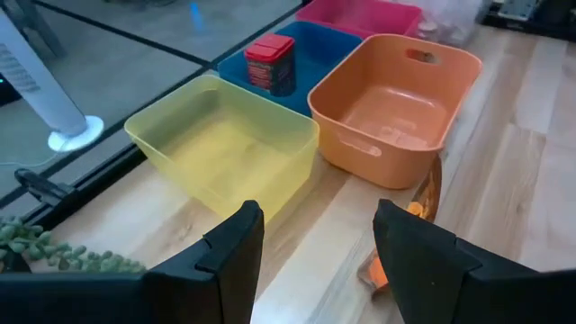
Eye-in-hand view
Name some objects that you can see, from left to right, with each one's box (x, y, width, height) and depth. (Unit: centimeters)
1. green succulent plant: [0, 216, 146, 57]; 25.3 cm
2. white tower fan: [0, 8, 104, 144]; 158.6 cm
3. black clamp: [14, 168, 63, 40]; 31.4 cm
4. yellow plastic bin: [125, 76, 194, 145]; 38.4 cm
5. blue plastic bin: [218, 22, 144, 95]; 48.1 cm
6. red lidded container: [245, 34, 51, 62]; 36.6 cm
7. orange plastic bin: [308, 34, 174, 155]; 40.7 cm
8. clear plastic bag: [389, 0, 102, 47]; 48.9 cm

